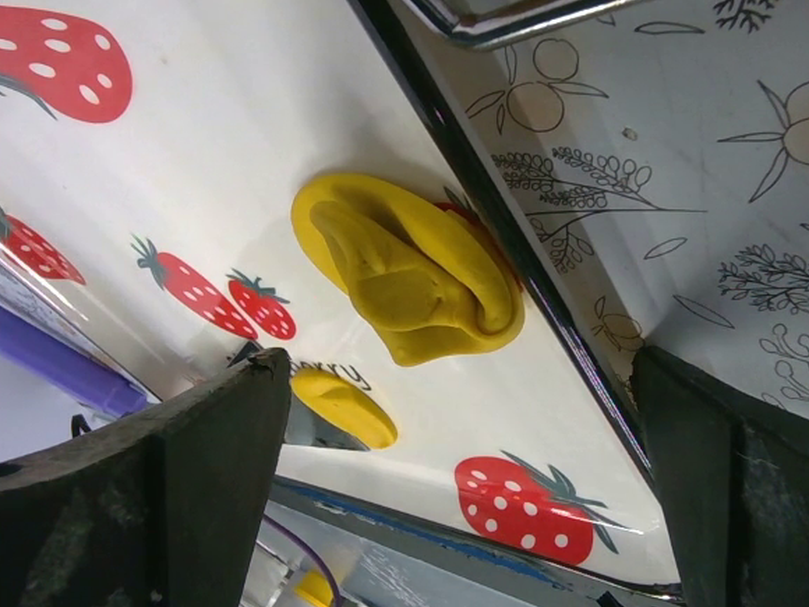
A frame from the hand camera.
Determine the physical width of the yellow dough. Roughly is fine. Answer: Around 32 millimetres across.
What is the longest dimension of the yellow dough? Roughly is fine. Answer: Roughly 55 millimetres.
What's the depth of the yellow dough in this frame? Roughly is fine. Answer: 134 millimetres from the camera.
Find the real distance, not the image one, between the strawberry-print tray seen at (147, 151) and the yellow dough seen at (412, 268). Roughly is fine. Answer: The distance is about 111 millimetres.
